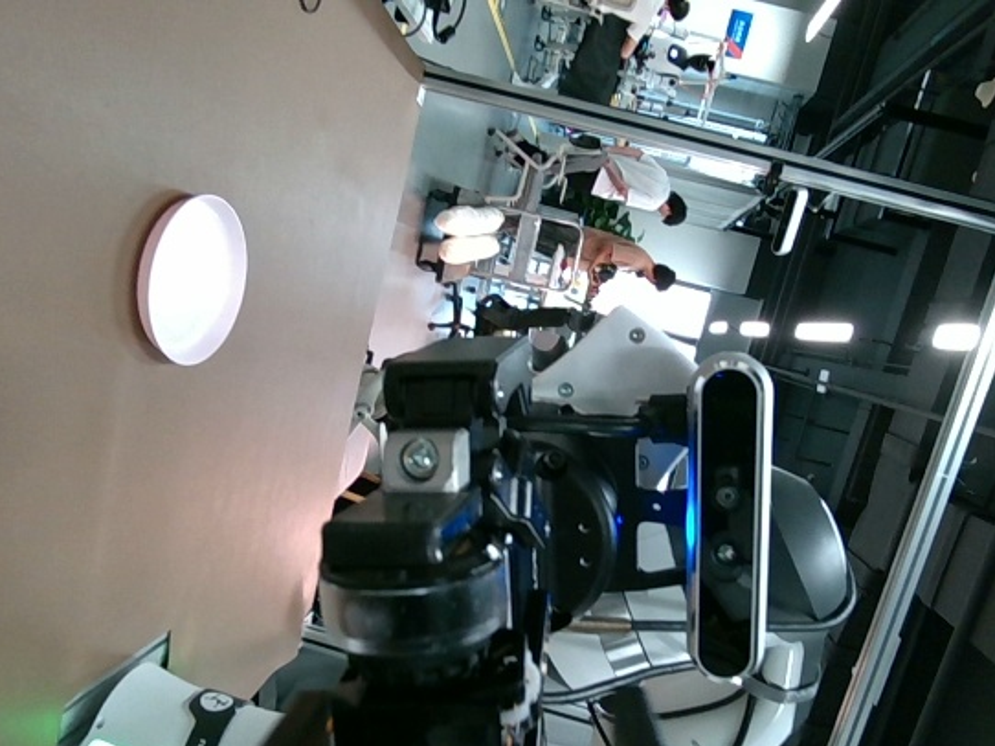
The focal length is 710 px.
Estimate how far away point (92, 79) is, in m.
0.566
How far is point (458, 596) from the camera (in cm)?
14.3
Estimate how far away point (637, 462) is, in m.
0.241
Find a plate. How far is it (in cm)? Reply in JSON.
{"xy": [193, 265], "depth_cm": 75.0}
